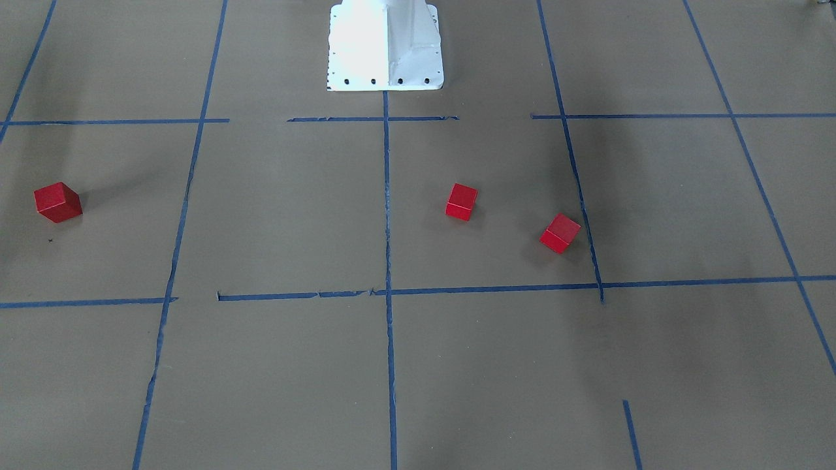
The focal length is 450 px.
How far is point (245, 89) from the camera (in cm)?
101.3
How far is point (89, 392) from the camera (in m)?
0.746
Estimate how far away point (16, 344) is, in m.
0.768
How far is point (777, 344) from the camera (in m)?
0.824
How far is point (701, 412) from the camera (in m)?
0.774
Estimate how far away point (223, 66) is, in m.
1.037
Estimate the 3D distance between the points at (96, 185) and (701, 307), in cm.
119.7
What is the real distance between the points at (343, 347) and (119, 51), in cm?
87.5
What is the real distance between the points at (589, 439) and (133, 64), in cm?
121.6
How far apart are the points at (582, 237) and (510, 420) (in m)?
0.382
